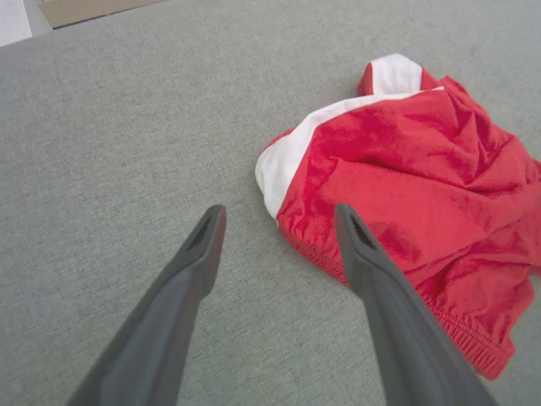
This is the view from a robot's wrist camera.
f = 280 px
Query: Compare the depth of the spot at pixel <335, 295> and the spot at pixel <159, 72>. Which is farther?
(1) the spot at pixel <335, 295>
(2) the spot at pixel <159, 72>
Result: 2
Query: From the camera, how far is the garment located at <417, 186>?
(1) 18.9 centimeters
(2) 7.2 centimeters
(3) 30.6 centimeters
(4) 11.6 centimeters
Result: 1
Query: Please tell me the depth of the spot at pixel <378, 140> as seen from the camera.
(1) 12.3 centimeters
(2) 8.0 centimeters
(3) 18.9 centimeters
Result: 3
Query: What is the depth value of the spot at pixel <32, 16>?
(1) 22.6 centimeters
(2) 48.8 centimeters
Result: 2
